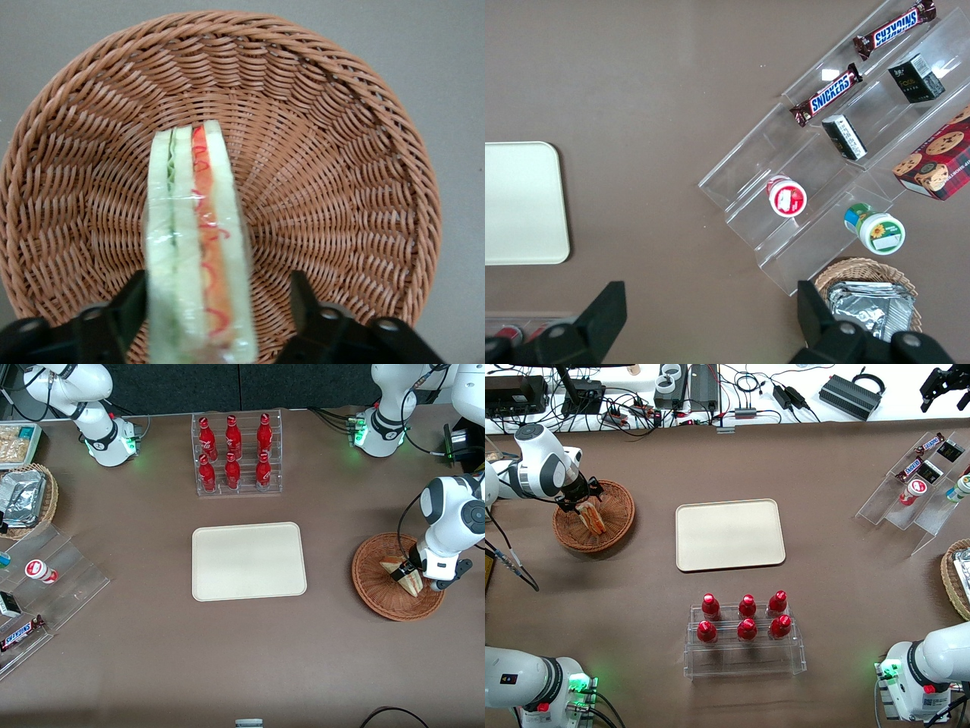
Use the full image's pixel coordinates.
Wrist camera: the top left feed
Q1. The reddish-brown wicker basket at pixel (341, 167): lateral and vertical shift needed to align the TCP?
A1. Right 8.8 cm; up 5.5 cm.

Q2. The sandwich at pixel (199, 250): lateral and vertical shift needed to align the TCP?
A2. Left 1.2 cm; up 2.0 cm.

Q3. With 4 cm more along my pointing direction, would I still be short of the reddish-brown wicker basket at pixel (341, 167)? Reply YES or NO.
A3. YES.

